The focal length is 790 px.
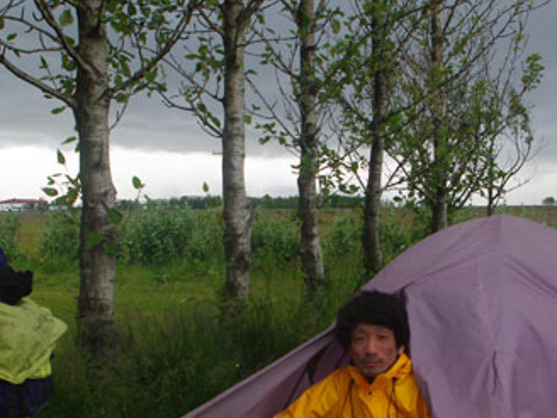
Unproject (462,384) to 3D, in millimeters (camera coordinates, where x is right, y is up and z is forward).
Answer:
(944, -903, 3980)

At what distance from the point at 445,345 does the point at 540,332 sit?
0.65m

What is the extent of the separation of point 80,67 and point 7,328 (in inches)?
80.7

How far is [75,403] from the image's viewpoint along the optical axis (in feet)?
16.0

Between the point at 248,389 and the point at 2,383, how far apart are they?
130cm

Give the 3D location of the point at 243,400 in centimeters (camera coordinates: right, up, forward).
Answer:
(-19, -106, 432)

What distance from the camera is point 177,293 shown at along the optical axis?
14.5 metres

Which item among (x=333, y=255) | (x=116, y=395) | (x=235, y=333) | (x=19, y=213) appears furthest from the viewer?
(x=19, y=213)

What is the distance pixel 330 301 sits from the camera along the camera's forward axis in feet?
23.8

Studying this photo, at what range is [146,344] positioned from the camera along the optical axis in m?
5.82

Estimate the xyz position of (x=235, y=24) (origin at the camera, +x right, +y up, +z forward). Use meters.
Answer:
(-0.33, 1.40, 6.20)

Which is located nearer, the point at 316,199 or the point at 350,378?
the point at 350,378

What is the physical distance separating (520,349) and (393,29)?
5.07m

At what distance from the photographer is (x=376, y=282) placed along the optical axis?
5.11 m

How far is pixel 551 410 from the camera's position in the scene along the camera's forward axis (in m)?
4.24

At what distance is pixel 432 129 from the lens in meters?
9.31

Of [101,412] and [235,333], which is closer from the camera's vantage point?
[101,412]

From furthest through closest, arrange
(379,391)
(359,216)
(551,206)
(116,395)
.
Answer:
(551,206), (359,216), (116,395), (379,391)

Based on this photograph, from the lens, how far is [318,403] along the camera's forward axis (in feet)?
13.9

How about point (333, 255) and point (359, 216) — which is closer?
point (333, 255)

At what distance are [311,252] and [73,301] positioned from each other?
267 inches

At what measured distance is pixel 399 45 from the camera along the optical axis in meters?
8.32

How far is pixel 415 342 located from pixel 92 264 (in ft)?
7.37
